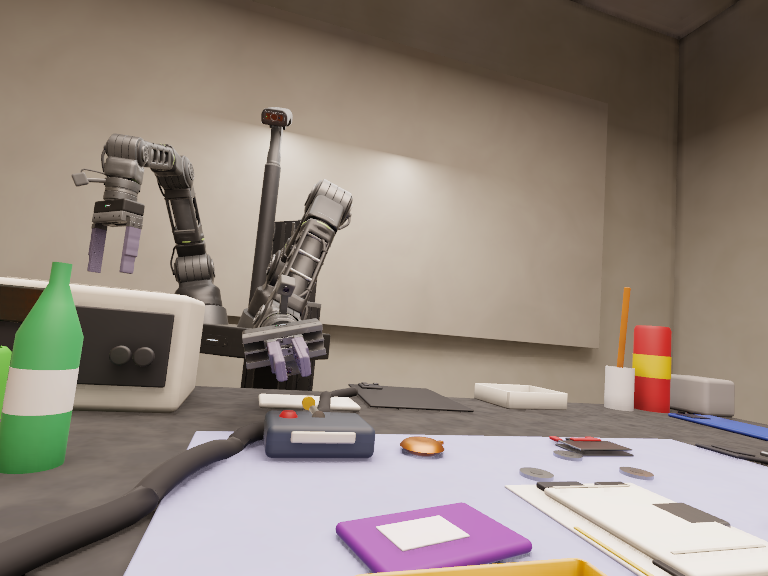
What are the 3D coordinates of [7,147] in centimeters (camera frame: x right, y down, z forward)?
(-151.1, -56.4, 173.5)

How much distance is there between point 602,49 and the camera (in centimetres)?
282.5

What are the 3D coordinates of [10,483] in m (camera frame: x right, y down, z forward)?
(-0.309, 0.162, 0.357)

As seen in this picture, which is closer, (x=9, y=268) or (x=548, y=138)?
(x=9, y=268)

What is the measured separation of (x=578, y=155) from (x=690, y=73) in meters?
1.190

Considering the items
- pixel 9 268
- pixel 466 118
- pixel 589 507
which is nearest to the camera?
pixel 589 507

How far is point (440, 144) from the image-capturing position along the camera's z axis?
2302 millimetres

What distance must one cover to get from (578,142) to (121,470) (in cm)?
278.0

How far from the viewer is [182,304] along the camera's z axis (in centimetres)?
66.0

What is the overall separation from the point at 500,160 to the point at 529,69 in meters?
0.714

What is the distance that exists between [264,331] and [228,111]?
1728 mm

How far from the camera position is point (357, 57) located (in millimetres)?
2200

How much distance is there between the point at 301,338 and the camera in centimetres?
59.2

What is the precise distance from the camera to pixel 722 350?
2526mm

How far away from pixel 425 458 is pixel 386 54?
7.353ft

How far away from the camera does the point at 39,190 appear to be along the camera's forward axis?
175.7 centimetres

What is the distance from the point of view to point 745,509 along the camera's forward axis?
16.93 inches

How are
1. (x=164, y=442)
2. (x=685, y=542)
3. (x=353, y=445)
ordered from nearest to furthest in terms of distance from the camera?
(x=685, y=542), (x=353, y=445), (x=164, y=442)

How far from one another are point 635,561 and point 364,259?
1.887 m

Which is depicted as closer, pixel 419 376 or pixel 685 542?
pixel 685 542

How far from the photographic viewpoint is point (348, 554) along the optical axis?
0.278 m

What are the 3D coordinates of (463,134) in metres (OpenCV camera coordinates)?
(0.432, -0.833, 2.347)

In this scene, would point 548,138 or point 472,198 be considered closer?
point 472,198
